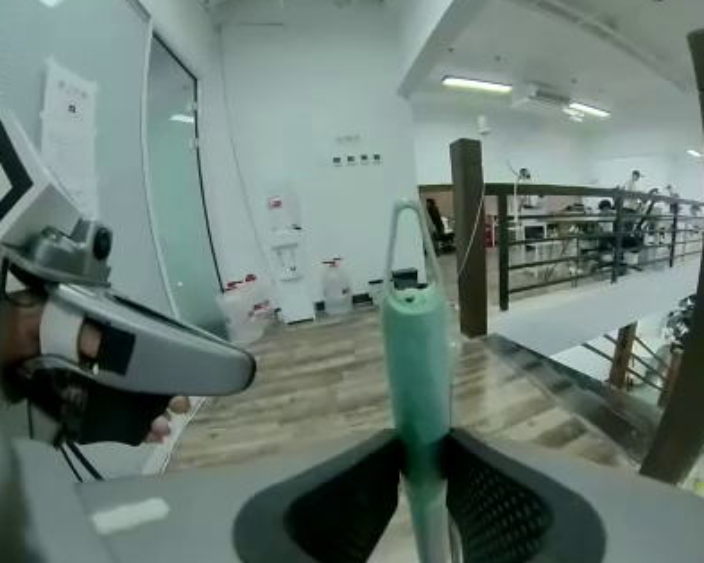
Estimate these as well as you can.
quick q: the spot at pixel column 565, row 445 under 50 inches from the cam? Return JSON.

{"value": true}

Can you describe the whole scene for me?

Dark gripper fingers hold a long green object with a loop at the top, while a hand with a grey device is visible on the left. Behind them are a white wall with a water dispenser and large clear water jugs, and a frosted glass partition with a paper notice. On the right, a railing runs along an upper level, with desks and chairs beyond it under ceiling lights.

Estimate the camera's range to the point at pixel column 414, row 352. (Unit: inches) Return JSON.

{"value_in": 3.6}

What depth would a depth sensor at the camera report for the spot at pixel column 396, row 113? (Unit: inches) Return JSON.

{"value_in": 103.3}

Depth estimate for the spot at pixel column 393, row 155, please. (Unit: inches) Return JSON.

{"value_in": 106.7}

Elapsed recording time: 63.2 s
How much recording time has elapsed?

The elapsed recording time is 63.2 seconds.

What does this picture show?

A gripper with dark textured fingers holds a green object with a loop at its top, in a bright office with white walls and a wood-look floor.

